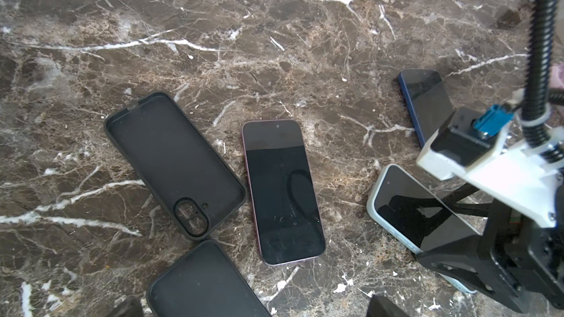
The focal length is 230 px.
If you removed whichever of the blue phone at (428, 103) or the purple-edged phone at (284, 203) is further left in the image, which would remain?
The blue phone
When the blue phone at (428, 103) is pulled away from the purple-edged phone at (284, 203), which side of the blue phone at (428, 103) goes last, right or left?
Left
